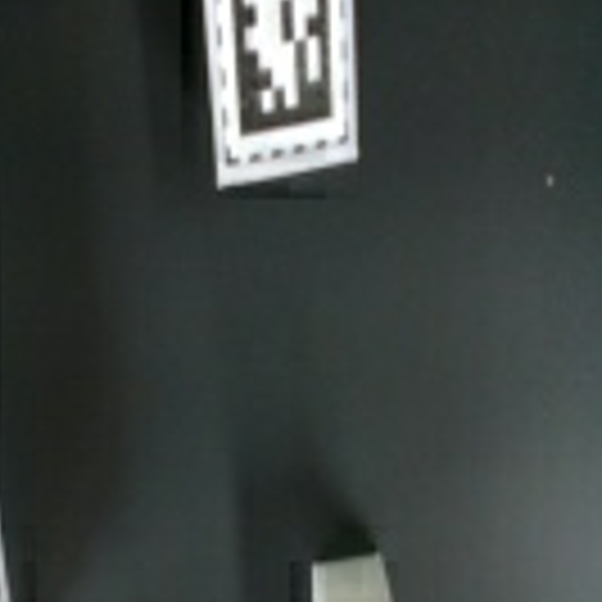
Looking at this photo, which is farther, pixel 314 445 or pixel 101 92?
pixel 314 445

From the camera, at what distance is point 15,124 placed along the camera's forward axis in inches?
6.98

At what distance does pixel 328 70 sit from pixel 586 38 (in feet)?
0.252

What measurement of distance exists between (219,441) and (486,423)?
7.6 centimetres

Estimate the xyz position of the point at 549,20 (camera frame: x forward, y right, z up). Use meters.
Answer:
(0.188, 0.063, 0.040)

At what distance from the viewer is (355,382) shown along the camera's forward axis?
0.200m

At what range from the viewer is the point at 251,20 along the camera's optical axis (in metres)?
0.150

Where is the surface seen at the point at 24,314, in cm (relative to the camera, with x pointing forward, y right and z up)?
(18.6, -7.3, -0.2)

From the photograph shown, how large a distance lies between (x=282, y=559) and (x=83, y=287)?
72 millimetres

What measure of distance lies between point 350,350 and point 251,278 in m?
0.030

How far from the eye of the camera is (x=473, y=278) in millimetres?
198

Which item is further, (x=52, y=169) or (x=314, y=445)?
(x=314, y=445)

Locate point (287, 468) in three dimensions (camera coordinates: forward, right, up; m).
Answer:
(0.203, -0.004, -0.027)

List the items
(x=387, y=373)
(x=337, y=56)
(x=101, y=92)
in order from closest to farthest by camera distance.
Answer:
(x=337, y=56), (x=101, y=92), (x=387, y=373)

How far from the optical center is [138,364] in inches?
7.56

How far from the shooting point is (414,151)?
0.190 m

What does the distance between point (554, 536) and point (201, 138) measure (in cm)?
12.3

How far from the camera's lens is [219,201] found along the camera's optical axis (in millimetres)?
187

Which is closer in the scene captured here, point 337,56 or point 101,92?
point 337,56

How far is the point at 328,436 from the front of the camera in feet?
0.664

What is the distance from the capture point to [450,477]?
20.9 cm

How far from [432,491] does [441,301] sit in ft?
0.107

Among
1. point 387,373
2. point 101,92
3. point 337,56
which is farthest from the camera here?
point 387,373
